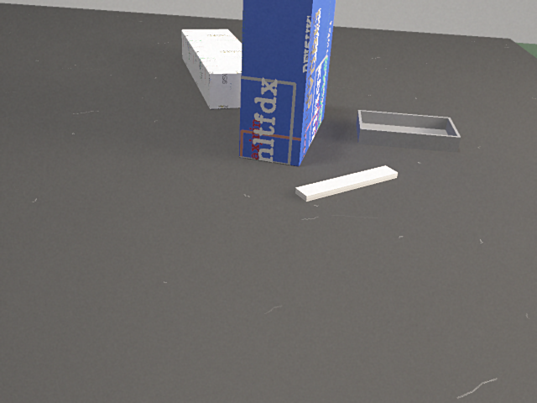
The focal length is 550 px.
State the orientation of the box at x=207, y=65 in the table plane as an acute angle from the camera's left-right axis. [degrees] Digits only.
74
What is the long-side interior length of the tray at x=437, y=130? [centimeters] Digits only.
7.2
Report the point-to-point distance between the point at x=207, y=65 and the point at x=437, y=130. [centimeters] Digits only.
20.5
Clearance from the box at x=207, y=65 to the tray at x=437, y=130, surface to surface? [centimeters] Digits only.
8.1
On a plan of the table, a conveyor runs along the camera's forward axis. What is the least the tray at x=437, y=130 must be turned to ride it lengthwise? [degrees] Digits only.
86
